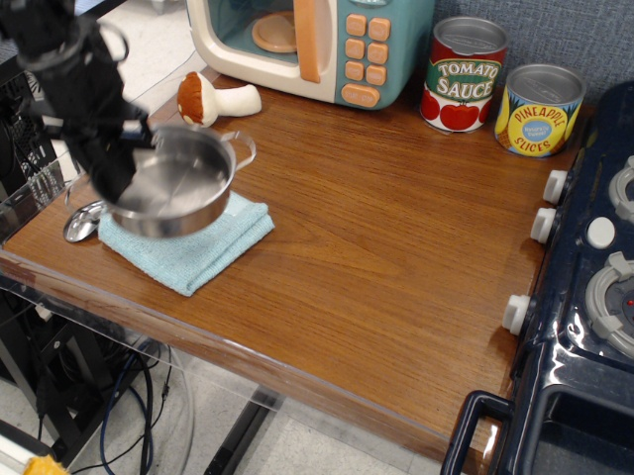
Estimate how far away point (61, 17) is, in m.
0.36
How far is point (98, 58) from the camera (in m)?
0.39
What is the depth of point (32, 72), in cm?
37.6
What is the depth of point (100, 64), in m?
0.40
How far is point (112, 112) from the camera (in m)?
0.39
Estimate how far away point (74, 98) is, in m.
0.38
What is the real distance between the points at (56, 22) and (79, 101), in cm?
4.9
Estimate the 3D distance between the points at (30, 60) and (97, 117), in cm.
5.0
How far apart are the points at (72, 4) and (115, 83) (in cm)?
5.6
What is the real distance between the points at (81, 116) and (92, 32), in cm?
5.4
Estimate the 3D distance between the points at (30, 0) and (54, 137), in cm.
11.1
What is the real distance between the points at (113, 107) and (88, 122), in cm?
1.9
